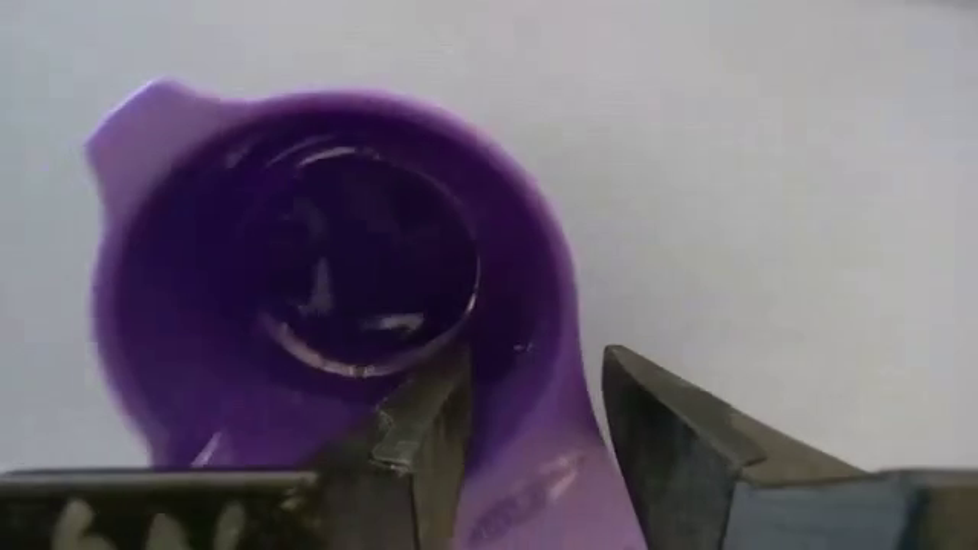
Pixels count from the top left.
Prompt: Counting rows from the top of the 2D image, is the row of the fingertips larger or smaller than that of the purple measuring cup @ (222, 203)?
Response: Larger.

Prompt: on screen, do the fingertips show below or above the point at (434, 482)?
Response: Above.

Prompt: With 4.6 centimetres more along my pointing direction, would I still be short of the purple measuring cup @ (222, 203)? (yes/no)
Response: No.

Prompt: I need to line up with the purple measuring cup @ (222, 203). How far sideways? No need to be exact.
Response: 3 inches left.

